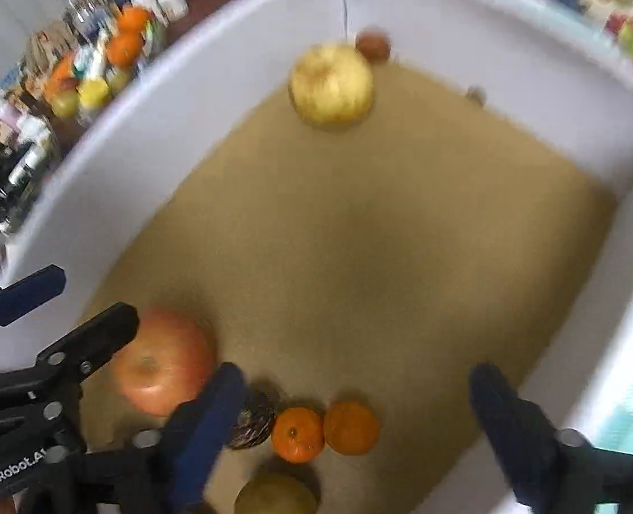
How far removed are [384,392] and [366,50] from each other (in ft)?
0.89

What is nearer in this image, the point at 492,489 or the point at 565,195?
the point at 492,489

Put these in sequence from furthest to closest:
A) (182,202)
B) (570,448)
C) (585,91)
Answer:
(182,202) > (585,91) > (570,448)

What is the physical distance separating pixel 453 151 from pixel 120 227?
0.878ft

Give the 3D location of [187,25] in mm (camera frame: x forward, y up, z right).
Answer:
(536, 449, -263)

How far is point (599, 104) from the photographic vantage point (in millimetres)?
152

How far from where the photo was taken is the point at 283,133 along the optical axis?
0.27m

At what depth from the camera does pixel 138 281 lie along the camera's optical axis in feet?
0.86

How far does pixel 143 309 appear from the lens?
0.25 m

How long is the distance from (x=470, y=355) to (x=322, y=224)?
5.09 inches

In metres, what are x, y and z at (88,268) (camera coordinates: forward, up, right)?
(0.250, -0.007, -0.194)

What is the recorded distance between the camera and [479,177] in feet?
0.73

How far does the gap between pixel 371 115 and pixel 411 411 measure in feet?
0.71

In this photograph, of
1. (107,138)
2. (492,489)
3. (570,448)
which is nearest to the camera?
(570,448)

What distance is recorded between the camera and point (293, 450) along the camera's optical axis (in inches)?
6.90

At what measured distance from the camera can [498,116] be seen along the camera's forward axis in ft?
0.77

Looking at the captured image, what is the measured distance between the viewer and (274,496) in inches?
6.27

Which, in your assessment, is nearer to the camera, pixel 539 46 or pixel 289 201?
pixel 539 46

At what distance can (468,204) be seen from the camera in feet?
0.72

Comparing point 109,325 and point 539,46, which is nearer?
point 109,325

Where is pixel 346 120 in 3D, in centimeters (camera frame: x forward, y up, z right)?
(24.1, 10.0, 2.0)

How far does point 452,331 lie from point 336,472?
0.11 m

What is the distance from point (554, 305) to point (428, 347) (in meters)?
0.09
